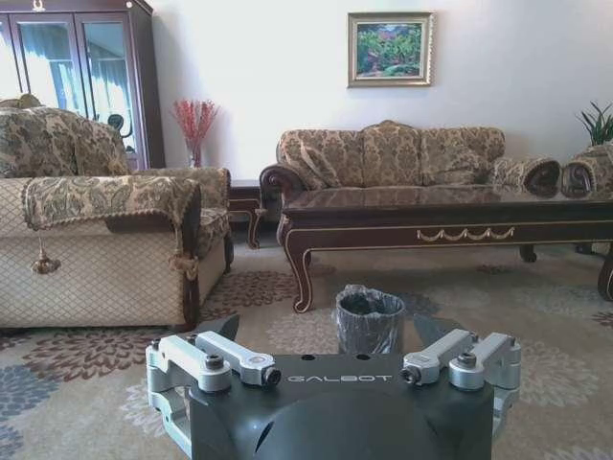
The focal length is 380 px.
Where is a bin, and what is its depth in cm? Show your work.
Pixel: (368, 323)
Endpoints: (334, 319), (403, 319)
Size in the image = 403 - 334 = 69 px
True size ≈ 21.4 cm
Distance from the camera = focal length * true size / size in the image = 380 * 21.4 / 69 = 117.9 cm
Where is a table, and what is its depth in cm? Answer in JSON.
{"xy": [450, 218], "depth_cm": 170.5}
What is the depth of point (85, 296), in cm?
153.1
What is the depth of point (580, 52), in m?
3.48
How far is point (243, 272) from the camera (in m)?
2.43
